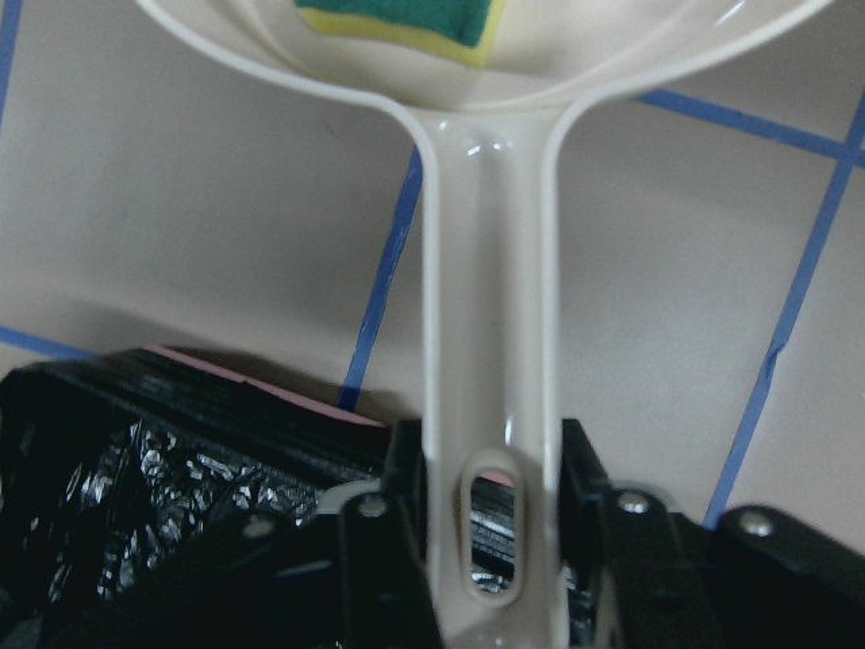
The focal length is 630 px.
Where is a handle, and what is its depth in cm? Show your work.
Location: (491, 229)
Edges: (427, 379), (556, 379)
Size in pixels = 556 - 427 = 129 px
Physical size: about 2.9 cm
Depth = focal length * physical size / size in pixels = 630 * 2.9 / 129 = 14.2 cm
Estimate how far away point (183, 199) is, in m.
0.36
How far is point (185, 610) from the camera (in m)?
0.09
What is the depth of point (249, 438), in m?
0.31
